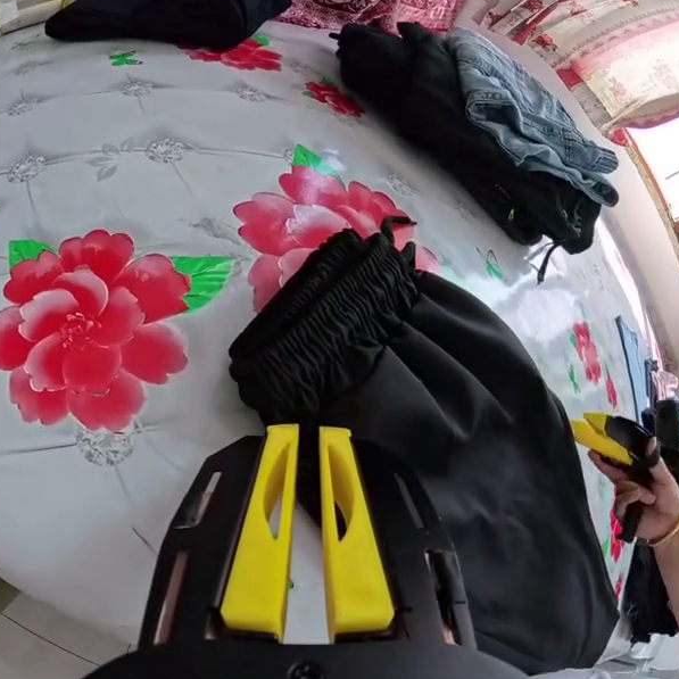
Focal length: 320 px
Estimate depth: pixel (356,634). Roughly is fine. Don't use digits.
two inches
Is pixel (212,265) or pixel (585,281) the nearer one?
pixel (212,265)
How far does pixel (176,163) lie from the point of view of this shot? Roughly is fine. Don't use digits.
nine inches
